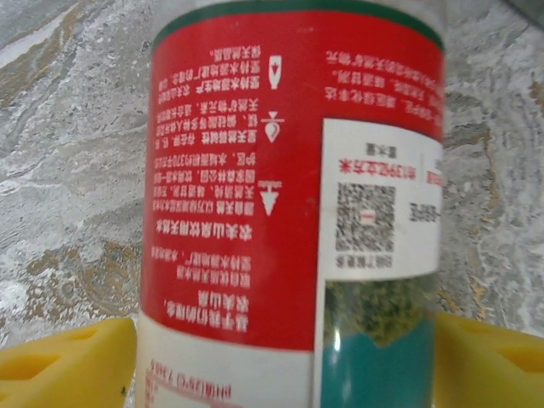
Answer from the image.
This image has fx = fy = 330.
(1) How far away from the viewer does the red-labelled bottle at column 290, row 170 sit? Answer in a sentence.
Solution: The camera's distance to the red-labelled bottle at column 290, row 170 comes out to 5.0 cm.
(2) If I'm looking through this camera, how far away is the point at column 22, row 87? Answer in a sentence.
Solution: The photo places the point at column 22, row 87 at a depth of 12.9 cm.
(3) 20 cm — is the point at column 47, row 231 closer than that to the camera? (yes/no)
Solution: Yes.
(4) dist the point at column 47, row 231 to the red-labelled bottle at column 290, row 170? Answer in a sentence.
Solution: In the real scene, the point at column 47, row 231 and the red-labelled bottle at column 290, row 170 are separated by 11.6 cm, point to point.
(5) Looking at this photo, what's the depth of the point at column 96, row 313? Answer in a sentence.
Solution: Relative to the camera, the point at column 96, row 313 sits at a depth of 12.1 cm.
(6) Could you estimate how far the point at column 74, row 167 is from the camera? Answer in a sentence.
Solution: The point at column 74, row 167 is at a depth of 12.4 cm.
